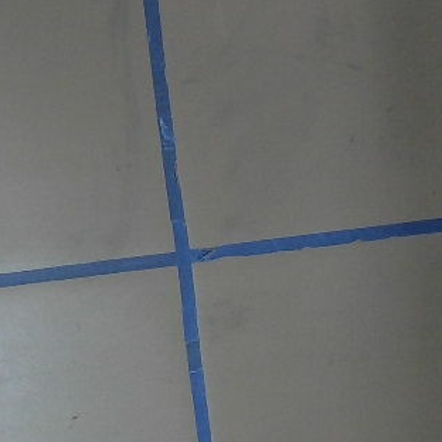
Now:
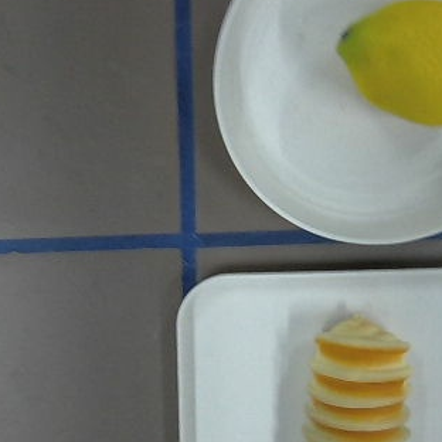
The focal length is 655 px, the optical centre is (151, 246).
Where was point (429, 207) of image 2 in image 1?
out of view
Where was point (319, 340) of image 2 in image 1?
out of view
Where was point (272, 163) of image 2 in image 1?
out of view
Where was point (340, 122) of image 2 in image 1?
out of view
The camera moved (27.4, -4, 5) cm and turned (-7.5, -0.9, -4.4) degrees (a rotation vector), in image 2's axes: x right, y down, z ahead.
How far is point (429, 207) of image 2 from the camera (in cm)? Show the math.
Match in image 1: out of view, so can't triangulate
Estimated depth ≈ 37.8 cm
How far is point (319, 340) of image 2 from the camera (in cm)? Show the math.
Match in image 1: out of view, so can't triangulate
Estimated depth ≈ 40.0 cm
